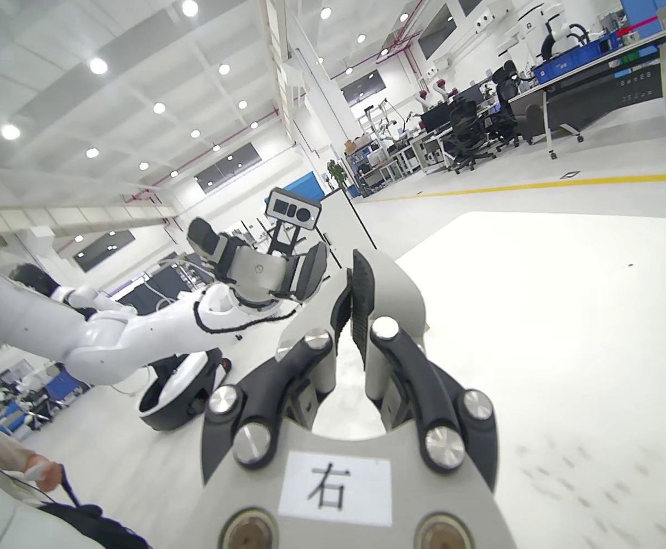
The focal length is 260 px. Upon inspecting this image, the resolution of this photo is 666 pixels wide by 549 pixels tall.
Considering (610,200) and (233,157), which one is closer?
(610,200)

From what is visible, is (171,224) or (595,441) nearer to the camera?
(595,441)

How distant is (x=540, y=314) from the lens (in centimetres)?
28.0

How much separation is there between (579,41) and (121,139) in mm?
6729

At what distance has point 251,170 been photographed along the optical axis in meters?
6.53

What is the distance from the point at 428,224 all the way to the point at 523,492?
10.780 ft

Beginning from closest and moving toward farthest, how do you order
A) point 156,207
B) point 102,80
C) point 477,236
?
point 477,236 → point 102,80 → point 156,207

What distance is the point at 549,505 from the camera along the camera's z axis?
0.15m

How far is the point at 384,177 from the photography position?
6.62m

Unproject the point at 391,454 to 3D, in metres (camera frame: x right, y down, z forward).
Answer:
(0.013, 0.039, 0.056)

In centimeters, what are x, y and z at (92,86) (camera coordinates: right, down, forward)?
(-304.6, -237.6, 302.3)

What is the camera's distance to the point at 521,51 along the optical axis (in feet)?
11.27

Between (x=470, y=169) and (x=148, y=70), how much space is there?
5.12 meters

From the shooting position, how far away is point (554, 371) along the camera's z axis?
223mm

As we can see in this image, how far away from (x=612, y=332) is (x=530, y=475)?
0.495ft

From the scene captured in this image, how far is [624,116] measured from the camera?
2439 mm

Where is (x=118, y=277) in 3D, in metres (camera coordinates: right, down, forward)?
(-4.772, 0.062, 5.770)

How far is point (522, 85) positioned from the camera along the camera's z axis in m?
3.48

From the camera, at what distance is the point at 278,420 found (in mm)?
65

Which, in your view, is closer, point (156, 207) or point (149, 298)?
point (149, 298)

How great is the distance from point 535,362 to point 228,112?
273.72 inches

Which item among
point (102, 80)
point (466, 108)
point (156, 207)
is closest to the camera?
point (102, 80)

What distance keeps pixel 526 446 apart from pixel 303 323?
0.721 feet
